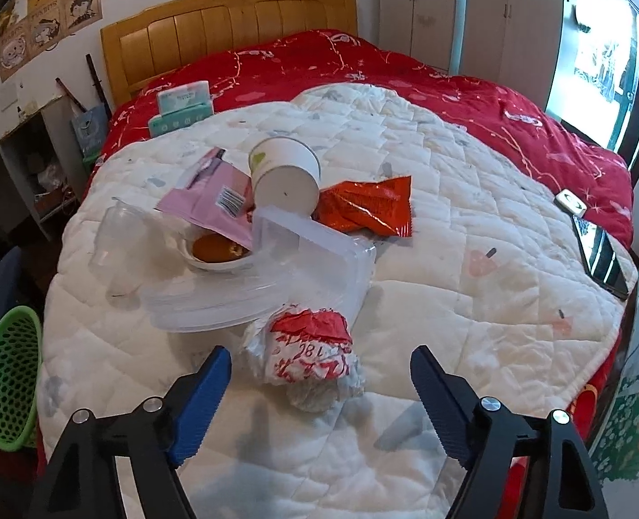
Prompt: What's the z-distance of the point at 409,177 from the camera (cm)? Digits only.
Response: 25.1

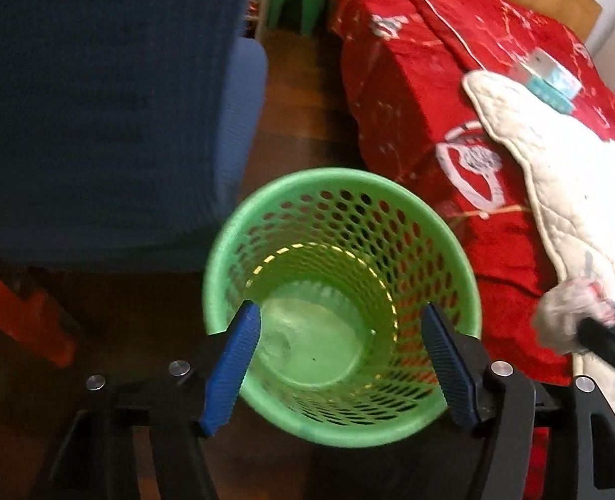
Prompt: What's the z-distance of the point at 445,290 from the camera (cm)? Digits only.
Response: 31.8

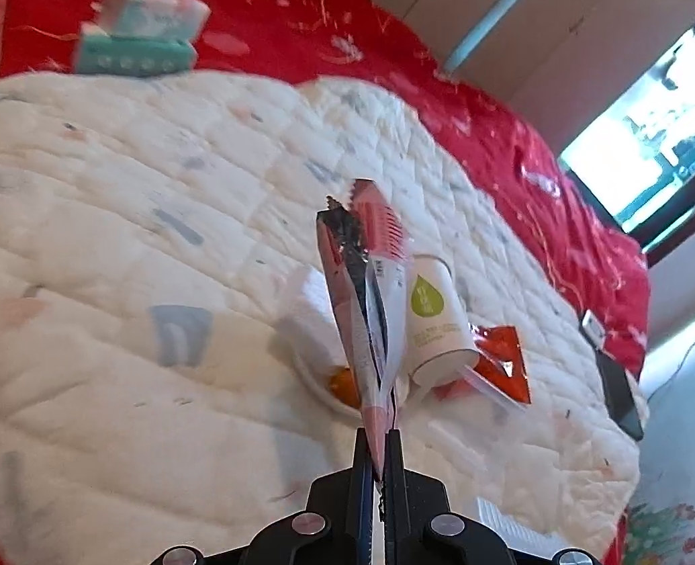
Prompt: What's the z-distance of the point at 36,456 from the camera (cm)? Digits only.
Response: 14.0

